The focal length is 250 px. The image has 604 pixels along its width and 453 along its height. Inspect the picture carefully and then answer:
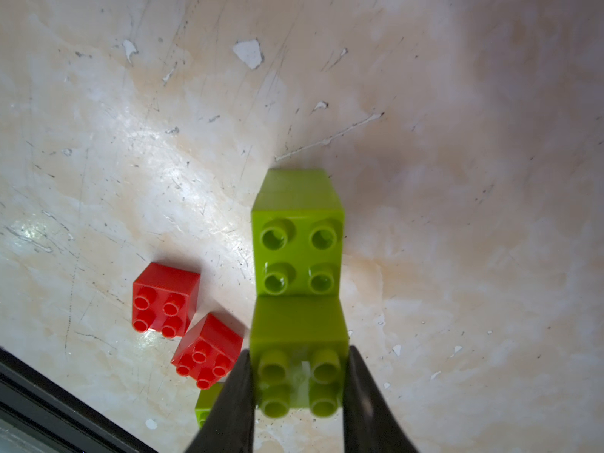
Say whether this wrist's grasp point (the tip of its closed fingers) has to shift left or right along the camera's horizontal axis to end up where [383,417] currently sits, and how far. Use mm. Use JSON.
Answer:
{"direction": "right", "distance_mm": 23}

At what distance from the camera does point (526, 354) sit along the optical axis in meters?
0.193

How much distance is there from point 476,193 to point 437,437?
20.8cm

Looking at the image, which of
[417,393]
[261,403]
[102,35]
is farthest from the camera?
[417,393]

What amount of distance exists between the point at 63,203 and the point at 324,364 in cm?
16.3

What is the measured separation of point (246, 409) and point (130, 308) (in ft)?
0.450

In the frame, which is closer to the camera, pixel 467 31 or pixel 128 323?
pixel 467 31

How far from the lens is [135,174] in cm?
13.4

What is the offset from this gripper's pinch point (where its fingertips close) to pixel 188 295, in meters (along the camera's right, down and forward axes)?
(-0.063, -0.011, 0.047)

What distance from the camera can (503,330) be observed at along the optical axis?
18.3cm

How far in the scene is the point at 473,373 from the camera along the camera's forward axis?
200 mm

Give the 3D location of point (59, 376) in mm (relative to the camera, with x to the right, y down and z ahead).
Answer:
(-188, 109, 194)

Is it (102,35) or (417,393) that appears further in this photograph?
(417,393)

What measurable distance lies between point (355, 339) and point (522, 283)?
112 millimetres

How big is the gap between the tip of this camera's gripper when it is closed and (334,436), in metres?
0.183

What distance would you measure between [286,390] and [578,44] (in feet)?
0.605

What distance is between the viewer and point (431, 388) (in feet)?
0.673

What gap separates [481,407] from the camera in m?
0.215

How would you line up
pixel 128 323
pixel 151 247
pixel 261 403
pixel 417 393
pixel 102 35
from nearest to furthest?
pixel 261 403 < pixel 102 35 < pixel 151 247 < pixel 128 323 < pixel 417 393

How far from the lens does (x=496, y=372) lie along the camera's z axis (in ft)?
0.653

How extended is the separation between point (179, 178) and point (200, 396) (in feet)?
0.497

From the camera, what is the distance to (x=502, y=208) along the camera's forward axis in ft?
0.482

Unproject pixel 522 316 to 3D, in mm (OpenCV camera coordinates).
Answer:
(149, 57, 178)

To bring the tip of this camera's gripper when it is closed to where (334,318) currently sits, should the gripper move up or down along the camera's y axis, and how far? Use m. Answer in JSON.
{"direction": "up", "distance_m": 0.019}

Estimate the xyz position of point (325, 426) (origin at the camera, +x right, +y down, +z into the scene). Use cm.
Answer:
(2.0, 15.8, 22.2)

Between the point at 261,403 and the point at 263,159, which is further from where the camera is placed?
the point at 263,159

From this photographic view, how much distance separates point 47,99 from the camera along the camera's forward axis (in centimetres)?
11.9
